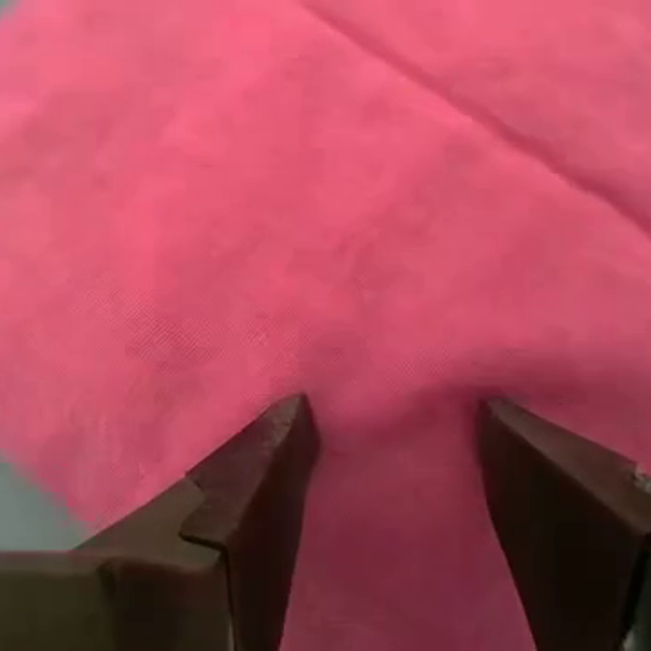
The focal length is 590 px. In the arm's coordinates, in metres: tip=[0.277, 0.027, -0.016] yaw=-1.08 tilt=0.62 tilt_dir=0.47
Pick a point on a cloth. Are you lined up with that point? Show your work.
Cloth: at (391, 452)
Going straight down, the gripper lands at: (386, 433)
Gap right in the picture: about 0.000 m
Gap up in the picture: about -0.004 m
Picture right, in the arm's axes = (cos(yaw), sin(yaw)) = (cos(-1.08), sin(-1.08)) = (0.471, -0.882)
Picture up, in the arm's axes = (-sin(yaw), cos(yaw)) = (0.882, 0.471)
Move = gap right * picture right + gap up * picture up = 0.000 * (0.471, -0.882) + (-0.004) * (0.882, 0.471) = (-0.004, -0.002) m
New position = tip + move = (0.277, 0.027) + (-0.004, -0.002) = (0.273, 0.025) m
Distance to move = sqrt((-0.004)^2 + (-0.002)^2) = 0.004 m
Lined up (within 0.02 m)? 0.004 < 0.02, so yes
